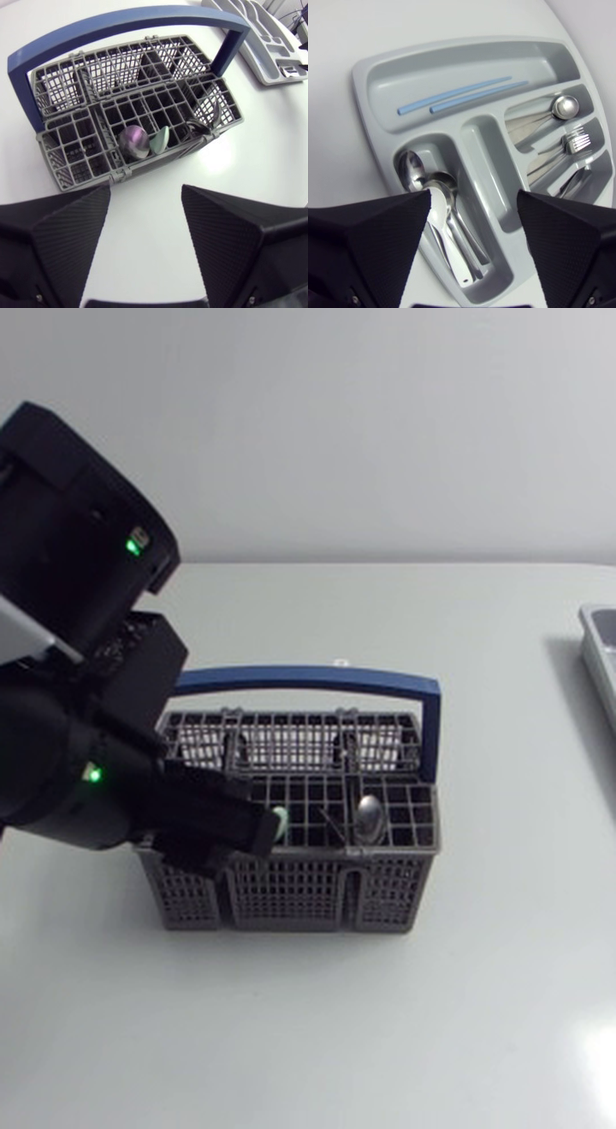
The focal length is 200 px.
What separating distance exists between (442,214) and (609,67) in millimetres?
584

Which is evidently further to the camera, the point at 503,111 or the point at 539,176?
the point at 539,176

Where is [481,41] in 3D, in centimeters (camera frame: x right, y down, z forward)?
(2.1, -13.1, 19.9)

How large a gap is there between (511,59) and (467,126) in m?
0.157

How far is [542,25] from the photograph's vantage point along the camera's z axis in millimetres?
370

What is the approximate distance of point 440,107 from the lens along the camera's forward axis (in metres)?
0.210

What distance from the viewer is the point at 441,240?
0.602ft

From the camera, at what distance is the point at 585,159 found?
27.8 centimetres

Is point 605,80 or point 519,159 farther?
point 605,80

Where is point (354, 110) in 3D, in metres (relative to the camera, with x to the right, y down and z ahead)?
(-0.110, -0.042, 0.173)

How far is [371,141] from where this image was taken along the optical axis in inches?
5.94

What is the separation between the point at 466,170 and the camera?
0.178 m

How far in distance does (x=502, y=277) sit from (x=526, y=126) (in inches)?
8.10

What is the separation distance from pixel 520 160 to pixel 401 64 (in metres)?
0.159

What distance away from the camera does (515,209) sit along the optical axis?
0.214 metres

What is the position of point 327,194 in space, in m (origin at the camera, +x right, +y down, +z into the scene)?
(-0.128, 0.040, 0.150)

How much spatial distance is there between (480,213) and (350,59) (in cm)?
21.9

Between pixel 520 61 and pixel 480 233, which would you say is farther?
pixel 520 61

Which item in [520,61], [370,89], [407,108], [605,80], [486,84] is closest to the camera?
[370,89]

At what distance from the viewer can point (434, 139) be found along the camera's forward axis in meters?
0.179

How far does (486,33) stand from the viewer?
0.892ft

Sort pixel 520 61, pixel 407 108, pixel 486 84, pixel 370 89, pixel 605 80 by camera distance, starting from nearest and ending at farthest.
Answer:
pixel 370 89
pixel 407 108
pixel 486 84
pixel 520 61
pixel 605 80

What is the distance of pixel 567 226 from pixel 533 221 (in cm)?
3.2
